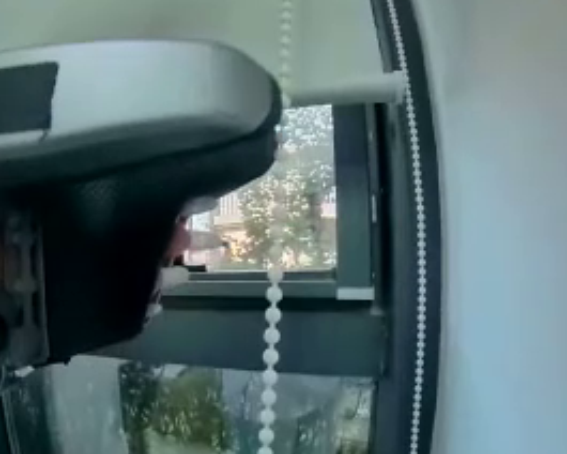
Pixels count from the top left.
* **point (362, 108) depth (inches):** 11.9
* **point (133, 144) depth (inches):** 3.7
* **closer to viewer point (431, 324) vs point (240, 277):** point (431, 324)
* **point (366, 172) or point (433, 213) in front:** point (433, 213)
